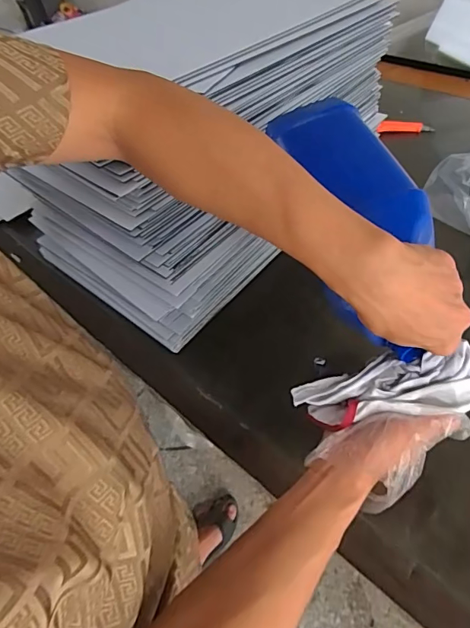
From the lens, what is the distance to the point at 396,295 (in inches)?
11.19

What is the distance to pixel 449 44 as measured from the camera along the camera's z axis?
1.14m

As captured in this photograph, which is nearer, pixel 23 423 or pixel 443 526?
pixel 23 423

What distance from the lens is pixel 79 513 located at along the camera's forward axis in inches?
12.59

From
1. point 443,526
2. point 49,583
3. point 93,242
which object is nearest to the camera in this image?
point 49,583

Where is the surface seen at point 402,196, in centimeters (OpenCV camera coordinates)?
(15.0, -10.5, 36.0)

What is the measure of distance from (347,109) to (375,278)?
25.4cm

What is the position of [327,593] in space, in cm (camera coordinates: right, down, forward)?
(24.4, 63.4, 124.0)

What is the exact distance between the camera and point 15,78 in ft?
0.87

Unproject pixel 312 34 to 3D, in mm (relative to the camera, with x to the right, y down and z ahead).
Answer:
(118, -439, 597)

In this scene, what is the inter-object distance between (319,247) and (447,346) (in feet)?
0.42

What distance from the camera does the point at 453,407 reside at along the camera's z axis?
434 mm

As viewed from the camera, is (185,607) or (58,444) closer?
(58,444)

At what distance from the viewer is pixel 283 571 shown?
0.38m

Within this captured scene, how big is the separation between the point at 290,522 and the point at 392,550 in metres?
0.22

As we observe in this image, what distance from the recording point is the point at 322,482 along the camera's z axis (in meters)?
0.42

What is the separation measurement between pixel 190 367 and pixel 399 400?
369 mm

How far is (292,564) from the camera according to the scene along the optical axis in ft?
1.25

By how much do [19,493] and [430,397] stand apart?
33.9 cm

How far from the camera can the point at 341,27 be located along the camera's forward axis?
0.63m

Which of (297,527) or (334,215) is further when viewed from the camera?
(297,527)

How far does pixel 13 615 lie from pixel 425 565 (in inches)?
17.12

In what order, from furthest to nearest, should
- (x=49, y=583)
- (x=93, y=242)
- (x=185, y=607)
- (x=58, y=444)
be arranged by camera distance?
(x=93, y=242) → (x=185, y=607) → (x=58, y=444) → (x=49, y=583)
